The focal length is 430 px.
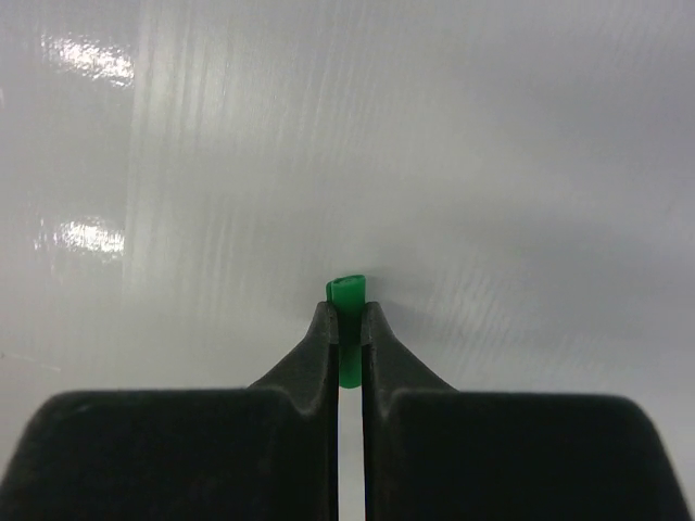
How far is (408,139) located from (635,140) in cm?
7.3

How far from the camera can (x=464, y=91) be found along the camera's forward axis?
13.2 centimetres

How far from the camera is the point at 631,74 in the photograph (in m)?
0.128

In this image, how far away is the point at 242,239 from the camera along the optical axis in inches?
5.96

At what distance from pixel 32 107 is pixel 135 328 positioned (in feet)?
0.274

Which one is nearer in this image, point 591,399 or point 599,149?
point 591,399

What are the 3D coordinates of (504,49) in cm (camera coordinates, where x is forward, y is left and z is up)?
(12.7, -4.5, 6.5)

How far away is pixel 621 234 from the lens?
0.479 feet

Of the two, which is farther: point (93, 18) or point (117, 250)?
point (117, 250)

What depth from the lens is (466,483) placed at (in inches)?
1.20

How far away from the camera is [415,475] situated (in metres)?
0.033

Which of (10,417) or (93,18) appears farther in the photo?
(10,417)

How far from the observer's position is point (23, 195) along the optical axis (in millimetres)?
148

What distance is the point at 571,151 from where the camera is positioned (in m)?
0.137

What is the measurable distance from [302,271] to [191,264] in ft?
0.134

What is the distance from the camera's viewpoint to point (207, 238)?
0.152m

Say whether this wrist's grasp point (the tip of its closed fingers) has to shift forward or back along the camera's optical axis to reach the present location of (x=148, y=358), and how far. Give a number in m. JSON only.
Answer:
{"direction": "forward", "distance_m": 0.021}

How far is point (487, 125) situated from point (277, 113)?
0.220ft

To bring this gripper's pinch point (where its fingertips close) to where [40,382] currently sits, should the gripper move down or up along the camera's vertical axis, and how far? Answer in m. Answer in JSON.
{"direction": "down", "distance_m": 0.033}

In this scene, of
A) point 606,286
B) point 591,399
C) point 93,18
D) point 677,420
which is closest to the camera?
point 591,399

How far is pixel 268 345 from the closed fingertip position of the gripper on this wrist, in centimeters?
4.0

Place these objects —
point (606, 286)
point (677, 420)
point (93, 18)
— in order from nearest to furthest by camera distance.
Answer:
point (93, 18)
point (606, 286)
point (677, 420)

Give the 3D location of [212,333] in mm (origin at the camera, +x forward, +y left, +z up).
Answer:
(166, 55, -26)

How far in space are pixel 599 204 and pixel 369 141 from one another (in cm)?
8.0

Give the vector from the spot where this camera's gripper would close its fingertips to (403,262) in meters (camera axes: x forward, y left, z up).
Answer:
(0.003, -0.018, 0.017)

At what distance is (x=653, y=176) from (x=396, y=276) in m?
0.091

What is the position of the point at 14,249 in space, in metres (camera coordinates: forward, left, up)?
(0.156, 0.126, 0.006)
